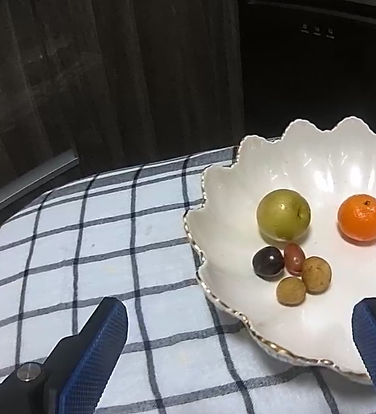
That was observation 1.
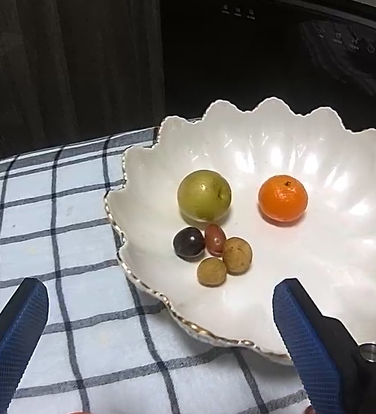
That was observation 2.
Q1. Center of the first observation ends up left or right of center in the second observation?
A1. left

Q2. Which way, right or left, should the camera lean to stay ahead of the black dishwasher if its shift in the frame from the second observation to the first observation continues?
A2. right

